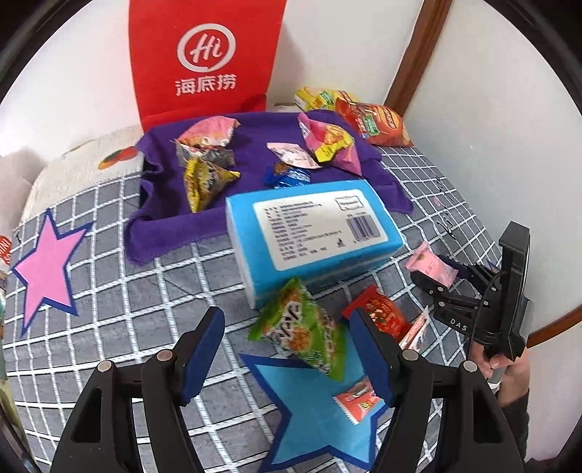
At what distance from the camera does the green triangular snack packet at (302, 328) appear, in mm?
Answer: 153 millimetres.
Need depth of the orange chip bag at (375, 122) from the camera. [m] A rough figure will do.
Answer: 0.37 metres.
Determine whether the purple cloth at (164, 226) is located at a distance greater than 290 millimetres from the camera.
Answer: No.
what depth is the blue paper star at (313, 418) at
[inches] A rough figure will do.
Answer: 6 inches.
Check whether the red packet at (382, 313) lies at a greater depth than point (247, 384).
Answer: Yes.
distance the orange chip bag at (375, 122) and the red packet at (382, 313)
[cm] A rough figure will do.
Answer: 37 centimetres.
